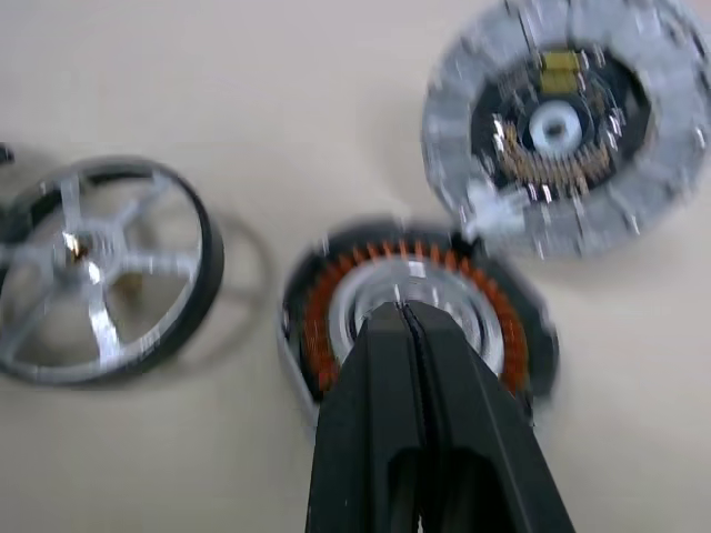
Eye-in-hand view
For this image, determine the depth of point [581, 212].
roughly 0.156 meters

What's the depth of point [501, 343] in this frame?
roughly 0.146 meters

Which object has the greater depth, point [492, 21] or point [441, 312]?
point [492, 21]

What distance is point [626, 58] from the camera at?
roughly 0.136 meters

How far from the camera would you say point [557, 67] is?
roughly 0.144 meters

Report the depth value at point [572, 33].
roughly 0.138 meters

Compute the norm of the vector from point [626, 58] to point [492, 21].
roughly 0.043 meters

